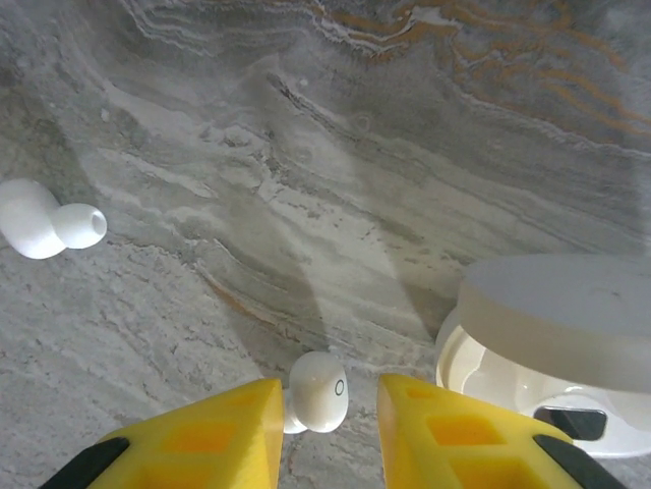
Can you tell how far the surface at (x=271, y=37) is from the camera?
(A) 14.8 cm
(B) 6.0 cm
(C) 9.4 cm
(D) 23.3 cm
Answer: (C)
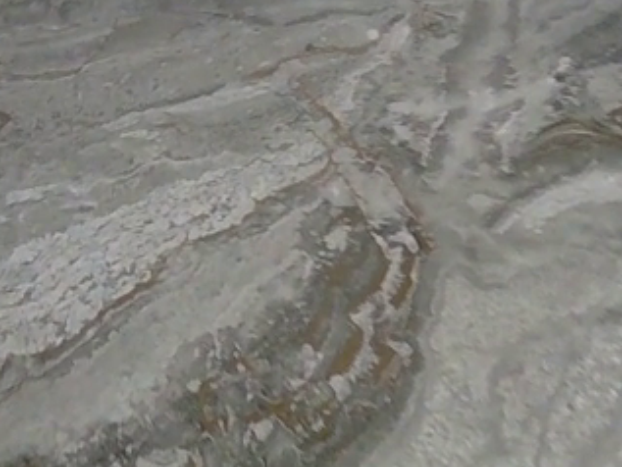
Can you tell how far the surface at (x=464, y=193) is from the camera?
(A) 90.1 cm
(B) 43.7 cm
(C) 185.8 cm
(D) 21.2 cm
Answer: (D)
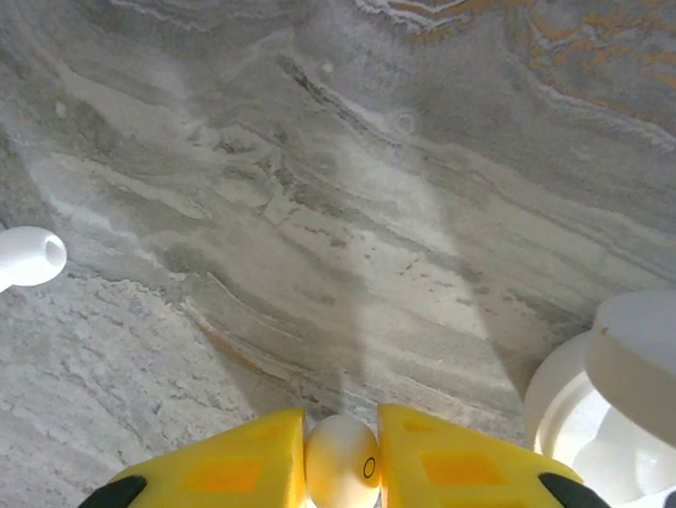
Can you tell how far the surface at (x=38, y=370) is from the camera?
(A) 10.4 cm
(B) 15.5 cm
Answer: (A)
